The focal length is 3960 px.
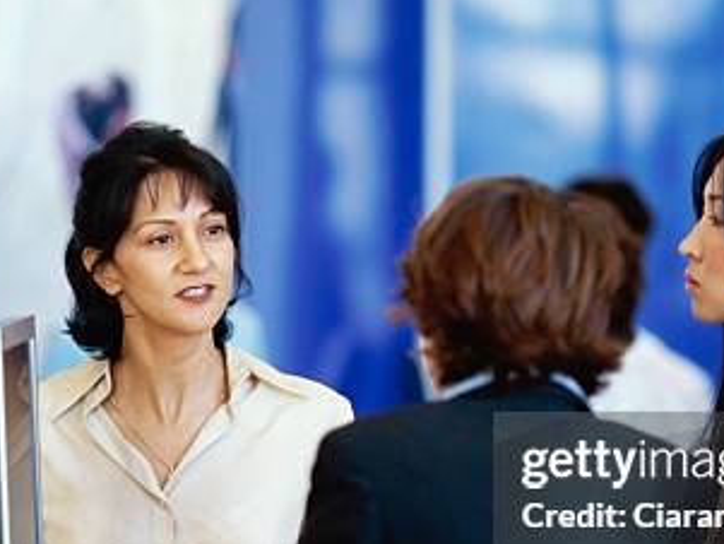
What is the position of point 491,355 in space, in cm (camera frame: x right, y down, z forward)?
(15, 10, 456)

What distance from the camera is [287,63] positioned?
1250 centimetres

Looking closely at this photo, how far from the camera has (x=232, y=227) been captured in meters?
5.97

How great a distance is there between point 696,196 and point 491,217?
47.1 inches

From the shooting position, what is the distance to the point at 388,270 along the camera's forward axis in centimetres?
1303

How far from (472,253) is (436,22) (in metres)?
8.88

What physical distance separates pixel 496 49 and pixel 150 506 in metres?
7.76

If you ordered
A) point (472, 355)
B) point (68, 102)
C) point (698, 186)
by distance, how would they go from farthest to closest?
point (68, 102), point (698, 186), point (472, 355)

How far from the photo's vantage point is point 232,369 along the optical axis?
19.6 feet

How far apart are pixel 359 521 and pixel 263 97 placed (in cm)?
795

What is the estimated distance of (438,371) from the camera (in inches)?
184

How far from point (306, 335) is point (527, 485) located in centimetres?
796

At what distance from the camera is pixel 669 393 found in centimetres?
987

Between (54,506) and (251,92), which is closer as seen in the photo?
(54,506)

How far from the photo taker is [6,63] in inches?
434

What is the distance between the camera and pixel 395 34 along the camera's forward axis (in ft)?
43.2

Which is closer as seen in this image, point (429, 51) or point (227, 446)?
point (227, 446)

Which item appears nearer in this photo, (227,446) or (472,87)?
(227,446)

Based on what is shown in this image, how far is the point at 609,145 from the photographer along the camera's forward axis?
44.2 feet

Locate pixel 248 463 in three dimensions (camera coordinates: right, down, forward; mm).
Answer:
(-167, 282, 5844)

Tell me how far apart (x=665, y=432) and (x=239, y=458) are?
2.57 metres

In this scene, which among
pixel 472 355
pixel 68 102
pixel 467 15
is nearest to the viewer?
pixel 472 355

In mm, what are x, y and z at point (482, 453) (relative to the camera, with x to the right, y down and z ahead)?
(138, 209, 4545)
